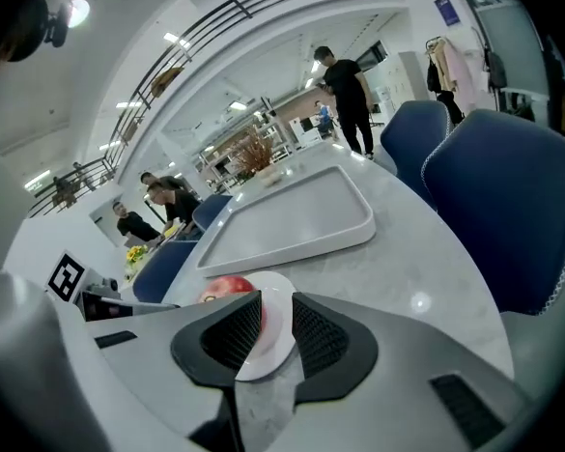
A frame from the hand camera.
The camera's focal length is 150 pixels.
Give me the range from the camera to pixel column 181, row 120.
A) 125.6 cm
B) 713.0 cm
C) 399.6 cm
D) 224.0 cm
D
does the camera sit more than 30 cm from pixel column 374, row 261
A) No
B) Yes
A
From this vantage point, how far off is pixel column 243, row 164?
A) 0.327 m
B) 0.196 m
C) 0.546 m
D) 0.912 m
C
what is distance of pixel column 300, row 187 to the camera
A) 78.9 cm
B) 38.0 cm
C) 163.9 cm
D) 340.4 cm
B
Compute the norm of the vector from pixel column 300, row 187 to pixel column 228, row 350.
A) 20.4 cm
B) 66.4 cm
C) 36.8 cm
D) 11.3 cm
C
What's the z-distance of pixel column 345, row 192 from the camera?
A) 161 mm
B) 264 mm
B
